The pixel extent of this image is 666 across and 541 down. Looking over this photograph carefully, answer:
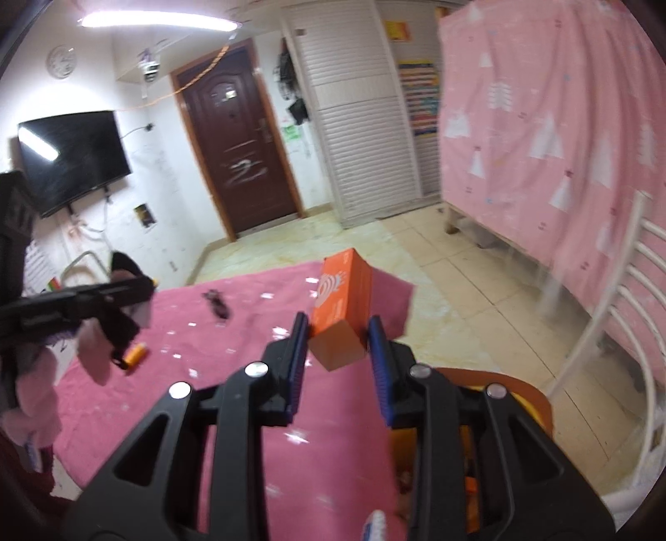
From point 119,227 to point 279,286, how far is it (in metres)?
1.663

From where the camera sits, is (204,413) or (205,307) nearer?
(204,413)

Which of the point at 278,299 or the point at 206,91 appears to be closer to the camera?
the point at 278,299

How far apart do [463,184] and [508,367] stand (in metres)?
1.029

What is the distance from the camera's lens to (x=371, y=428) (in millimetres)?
171

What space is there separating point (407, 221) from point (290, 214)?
128.2cm

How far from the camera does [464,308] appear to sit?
3.747ft

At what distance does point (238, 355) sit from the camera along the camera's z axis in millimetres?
243

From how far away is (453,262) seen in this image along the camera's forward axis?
1458 mm

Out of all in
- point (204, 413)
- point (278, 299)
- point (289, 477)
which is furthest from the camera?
point (278, 299)

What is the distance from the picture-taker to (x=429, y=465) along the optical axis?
42mm

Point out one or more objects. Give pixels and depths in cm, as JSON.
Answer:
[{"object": "yellow bin", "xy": [537, 400], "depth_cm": 33.2}, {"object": "orange cylinder", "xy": [137, 354], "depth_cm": 25.9}]

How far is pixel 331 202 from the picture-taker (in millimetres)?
2456

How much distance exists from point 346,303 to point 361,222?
2.109 meters

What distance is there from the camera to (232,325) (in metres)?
0.288

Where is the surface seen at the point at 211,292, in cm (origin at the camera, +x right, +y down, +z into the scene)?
(-18.1, 4.2, 33.5)

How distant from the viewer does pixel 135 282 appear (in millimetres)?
134

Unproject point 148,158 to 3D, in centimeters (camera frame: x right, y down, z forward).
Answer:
(-168.5, -93.0, 168.1)
